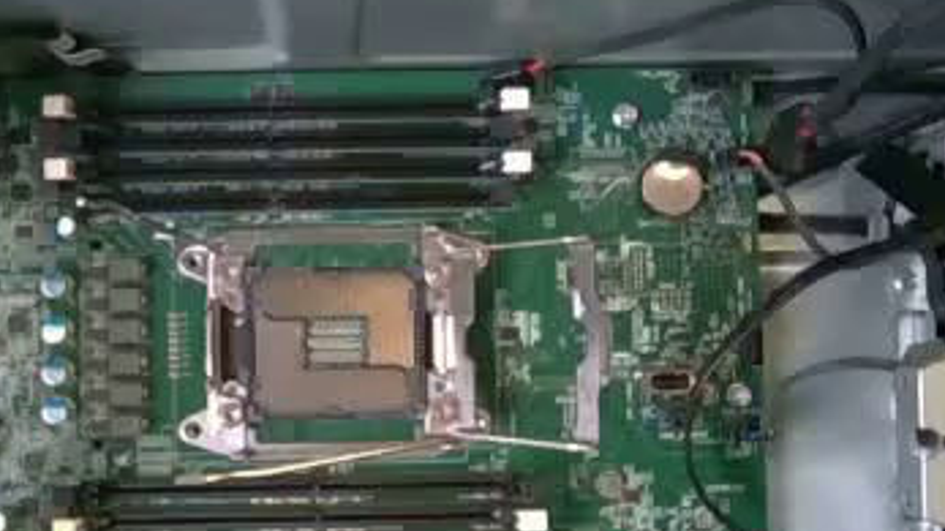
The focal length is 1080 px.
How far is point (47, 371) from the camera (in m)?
0.351
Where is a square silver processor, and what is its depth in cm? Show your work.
Position in the image: (311, 341)
Edges: (208, 341), (461, 341)
Apparent size = 461 - 208 = 253 px
True size ≈ 8.4 cm
Distance from the camera = focal length · true size / apparent size = 1080 · 8.4 / 253 = 35.9 cm
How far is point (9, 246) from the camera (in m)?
0.361
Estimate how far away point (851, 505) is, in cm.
36.7
